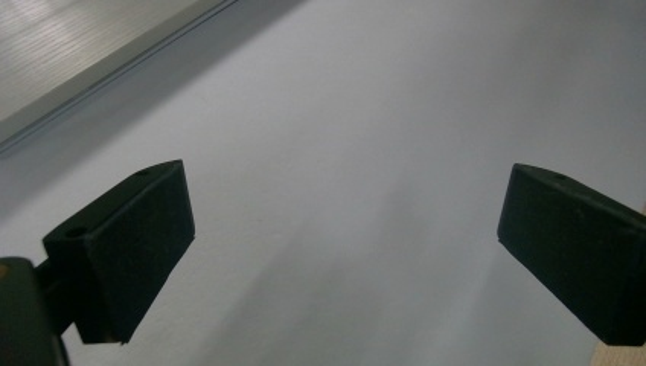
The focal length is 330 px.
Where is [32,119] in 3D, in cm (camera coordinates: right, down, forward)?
(-15.3, -3.3, 17.2)

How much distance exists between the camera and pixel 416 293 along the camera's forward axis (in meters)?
0.131

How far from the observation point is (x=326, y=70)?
7.98 inches

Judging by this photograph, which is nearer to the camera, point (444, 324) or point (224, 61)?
point (444, 324)

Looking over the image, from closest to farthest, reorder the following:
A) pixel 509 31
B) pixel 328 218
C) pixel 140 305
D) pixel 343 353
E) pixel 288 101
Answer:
pixel 140 305 < pixel 343 353 < pixel 328 218 < pixel 288 101 < pixel 509 31

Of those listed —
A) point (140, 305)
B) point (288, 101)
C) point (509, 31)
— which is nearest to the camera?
point (140, 305)

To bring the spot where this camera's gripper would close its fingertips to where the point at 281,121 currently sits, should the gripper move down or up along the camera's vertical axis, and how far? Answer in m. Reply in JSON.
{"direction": "up", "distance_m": 0.036}

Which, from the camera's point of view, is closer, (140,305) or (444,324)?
(140,305)

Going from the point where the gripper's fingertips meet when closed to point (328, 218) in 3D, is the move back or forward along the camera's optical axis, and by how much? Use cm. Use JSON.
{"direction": "forward", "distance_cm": 3.8}

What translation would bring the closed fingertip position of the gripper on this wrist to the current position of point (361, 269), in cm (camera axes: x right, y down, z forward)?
(0.6, 3.4, 2.6)

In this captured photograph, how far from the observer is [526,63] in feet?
0.675

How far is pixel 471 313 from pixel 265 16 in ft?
0.730

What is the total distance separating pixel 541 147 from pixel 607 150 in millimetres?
33

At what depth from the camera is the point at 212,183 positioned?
0.524ft

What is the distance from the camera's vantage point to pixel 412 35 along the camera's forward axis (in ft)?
0.723

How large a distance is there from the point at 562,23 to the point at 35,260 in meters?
0.334

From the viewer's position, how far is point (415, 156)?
16.8cm

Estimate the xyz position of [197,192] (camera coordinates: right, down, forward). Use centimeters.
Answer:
(-6.0, 0.5, 15.7)

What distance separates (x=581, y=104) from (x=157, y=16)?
0.262 m

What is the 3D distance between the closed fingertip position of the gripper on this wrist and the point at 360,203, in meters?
0.043

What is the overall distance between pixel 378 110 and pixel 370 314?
0.356 ft

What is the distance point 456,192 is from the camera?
15.6 cm

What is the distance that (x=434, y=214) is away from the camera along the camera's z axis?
0.493 feet

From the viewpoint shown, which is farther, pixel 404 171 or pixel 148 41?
pixel 148 41

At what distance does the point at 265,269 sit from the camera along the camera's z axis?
0.137 m

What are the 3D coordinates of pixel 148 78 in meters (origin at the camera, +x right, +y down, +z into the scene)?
(-0.106, -0.064, 0.200)

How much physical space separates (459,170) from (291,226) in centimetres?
8.7
